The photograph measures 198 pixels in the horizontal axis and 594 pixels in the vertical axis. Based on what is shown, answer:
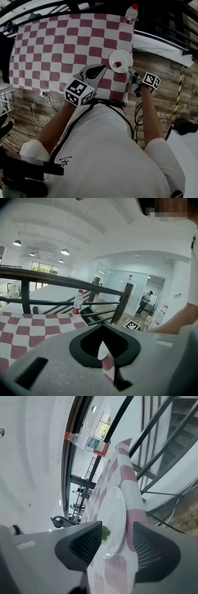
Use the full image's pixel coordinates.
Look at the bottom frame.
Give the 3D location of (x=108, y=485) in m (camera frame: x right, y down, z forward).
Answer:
(0.034, -0.036, 0.298)

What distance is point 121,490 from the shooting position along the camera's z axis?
17.6cm

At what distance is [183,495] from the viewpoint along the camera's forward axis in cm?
51.0

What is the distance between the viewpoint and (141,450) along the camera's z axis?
5.432 feet

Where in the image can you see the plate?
(117,510)

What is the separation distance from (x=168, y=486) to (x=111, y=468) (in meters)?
0.731

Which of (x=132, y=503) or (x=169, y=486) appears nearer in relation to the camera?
(x=132, y=503)

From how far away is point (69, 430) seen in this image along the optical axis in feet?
1.244

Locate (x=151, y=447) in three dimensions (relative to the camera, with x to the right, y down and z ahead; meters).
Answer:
(1.269, -1.176, 1.495)

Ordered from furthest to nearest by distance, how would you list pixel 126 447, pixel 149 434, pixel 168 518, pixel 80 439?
pixel 149 434, pixel 168 518, pixel 126 447, pixel 80 439

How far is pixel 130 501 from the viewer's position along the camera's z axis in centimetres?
14.9

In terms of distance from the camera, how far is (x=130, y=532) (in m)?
0.129

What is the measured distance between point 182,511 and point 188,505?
0.081 m

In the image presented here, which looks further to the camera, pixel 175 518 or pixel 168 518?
pixel 168 518

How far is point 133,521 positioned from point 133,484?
87mm

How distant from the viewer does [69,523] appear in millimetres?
1201

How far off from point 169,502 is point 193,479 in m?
0.335

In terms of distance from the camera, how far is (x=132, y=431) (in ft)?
4.488
